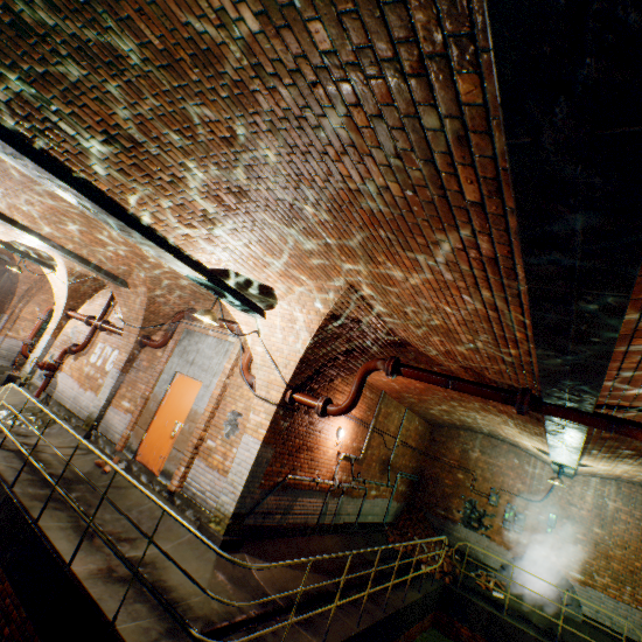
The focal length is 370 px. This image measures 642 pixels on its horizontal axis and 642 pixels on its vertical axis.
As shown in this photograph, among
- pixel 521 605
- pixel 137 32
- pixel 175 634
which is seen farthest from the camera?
pixel 521 605

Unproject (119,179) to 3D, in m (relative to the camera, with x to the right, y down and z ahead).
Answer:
(-2.19, -1.55, 4.07)

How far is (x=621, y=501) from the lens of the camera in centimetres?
1167

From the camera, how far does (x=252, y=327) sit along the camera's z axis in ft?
23.8

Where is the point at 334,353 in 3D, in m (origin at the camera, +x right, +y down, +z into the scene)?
(0.25, 0.60, 6.96)

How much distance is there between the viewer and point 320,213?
11.7 feet

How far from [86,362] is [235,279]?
27.2ft

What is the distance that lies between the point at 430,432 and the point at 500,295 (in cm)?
1340

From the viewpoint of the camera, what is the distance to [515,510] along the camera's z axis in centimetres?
1291

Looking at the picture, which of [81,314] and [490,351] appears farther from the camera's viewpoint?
[81,314]

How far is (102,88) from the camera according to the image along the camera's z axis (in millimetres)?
2981

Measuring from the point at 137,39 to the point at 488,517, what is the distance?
51.3 feet

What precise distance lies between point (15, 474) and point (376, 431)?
8.43 metres

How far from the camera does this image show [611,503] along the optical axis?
11773 millimetres

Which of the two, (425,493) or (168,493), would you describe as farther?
(425,493)

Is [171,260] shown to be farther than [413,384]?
No

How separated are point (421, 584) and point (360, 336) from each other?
24.0 ft

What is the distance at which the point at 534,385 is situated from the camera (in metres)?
5.10

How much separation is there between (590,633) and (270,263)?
13.9 m

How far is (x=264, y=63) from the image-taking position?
2.16 m

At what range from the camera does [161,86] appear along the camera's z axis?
109 inches

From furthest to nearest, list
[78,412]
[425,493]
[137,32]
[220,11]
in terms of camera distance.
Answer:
[425,493], [78,412], [137,32], [220,11]

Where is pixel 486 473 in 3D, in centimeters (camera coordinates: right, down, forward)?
(610, 561, 1380)
